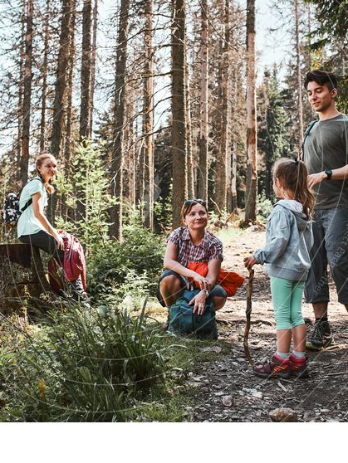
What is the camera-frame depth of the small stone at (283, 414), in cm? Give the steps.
Edges: (268, 415), (297, 415)
Actual size across the line of sight ≈ 12.5 cm
Apparent size = 297 − 268 = 29 px
Focal length ≈ 450 px
Distance = focal length × actual size / apparent size = 450 × 12.5 / 29 = 194.0 cm
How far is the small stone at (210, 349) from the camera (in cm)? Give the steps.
Edges: (201, 348), (221, 350)
Actual size across the line of sight ≈ 13.4 cm
Apparent size = √((221 − 201)² + (350 − 348)²) = 20 px
Distance = focal length × actual size / apparent size = 450 × 13.4 / 20 = 301.5 cm
